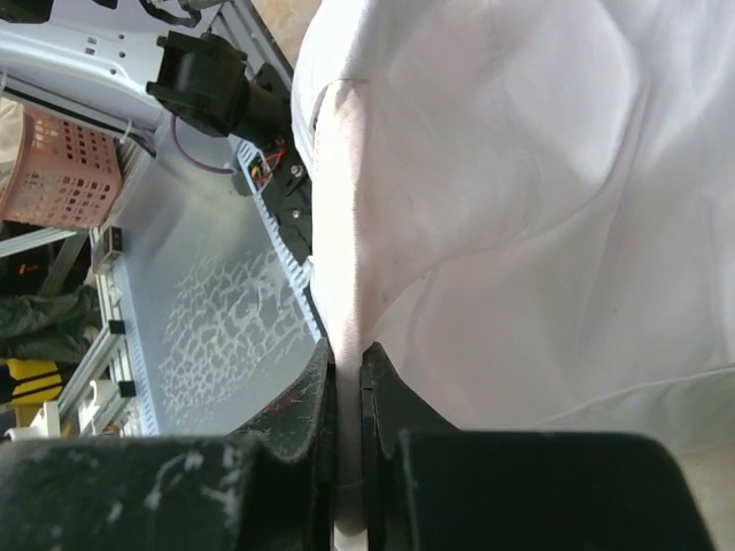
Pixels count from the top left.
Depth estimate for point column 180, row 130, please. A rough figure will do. approx. 74 cm
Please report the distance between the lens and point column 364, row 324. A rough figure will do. approx. 12 cm
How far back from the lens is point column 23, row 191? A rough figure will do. approx. 77 cm
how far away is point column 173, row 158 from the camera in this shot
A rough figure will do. approx. 74 cm
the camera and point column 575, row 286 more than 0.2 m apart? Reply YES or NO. YES
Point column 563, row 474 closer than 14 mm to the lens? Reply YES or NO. NO
